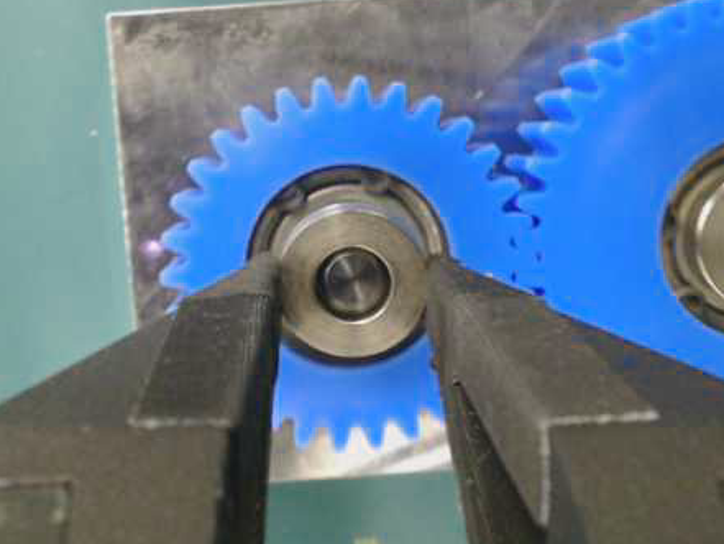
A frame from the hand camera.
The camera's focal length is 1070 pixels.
the surface at 96,467 depth value (mm): 83
nearer of the surface at 572,451 and the small gear near 334,268: surface at 572,451
depth reading for the surface at 168,349 (mm): 110
